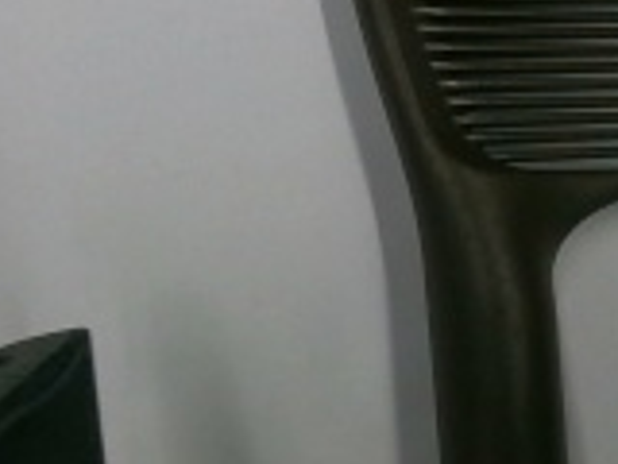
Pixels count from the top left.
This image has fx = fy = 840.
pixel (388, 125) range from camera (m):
0.130
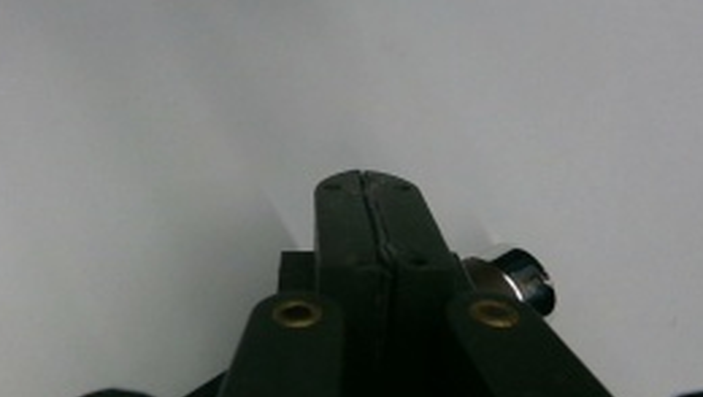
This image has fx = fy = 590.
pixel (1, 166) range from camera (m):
0.106
